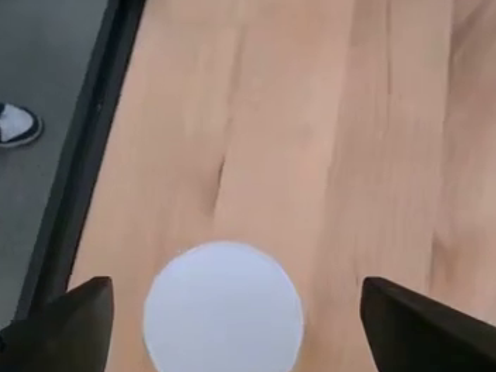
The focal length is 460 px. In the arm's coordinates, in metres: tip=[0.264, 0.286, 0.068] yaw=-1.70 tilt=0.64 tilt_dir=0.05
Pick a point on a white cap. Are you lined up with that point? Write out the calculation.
White cap: pixel (221, 321)
Going straight down, the gripper lands at: (244, 299)
Offset right in the image ~ -0.006 m
Offset up in the image ~ -0.007 m
Image right, in the arm's axes = (cos(yaw), sin(yaw)) = (cos(-1.70), sin(-1.70)) = (-0.129, -0.992)
Image up, in the arm's axes = (-sin(yaw), cos(yaw)) = (0.992, -0.129)
Move = offset right * image right + offset up * image up = -0.006 * (-0.129, -0.992) + (-0.007) * (0.992, -0.129) = (-0.006, 0.007) m
Target = tip + move = (0.264, 0.286) + (-0.006, 0.007) = (0.258, 0.293) m
Distance to move = sqrt((-0.006)**2 + 0.007**2) = 0.009 m
Lined up (within 0.02 m)? 0.009 < 0.02, so yes
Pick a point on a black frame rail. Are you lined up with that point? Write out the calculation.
Black frame rail: pixel (69, 200)
Going straight down, the gripper lands at: (244, 299)
Offset right in the image ~ -0.080 m
Offset up in the image ~ 0.049 m
Image right, in the arm's axes = (cos(yaw), sin(yaw)) = (cos(-1.70), sin(-1.70)) = (-0.129, -0.992)
Image up, in the arm's axes = (-sin(yaw), cos(yaw)) = (0.992, -0.129)
Move = offset right * image right + offset up * image up = -0.080 * (-0.129, -0.992) + 0.049 * (0.992, -0.129) = (0.059, 0.073) m
Target = tip + move = (0.264, 0.286) + (0.059, 0.073) = (0.323, 0.359) m
Distance to move = sqrt(0.059**2 + 0.073**2) = 0.094 m
Lined up (within 0.02 m)? 0.094 >= 0.02, so no
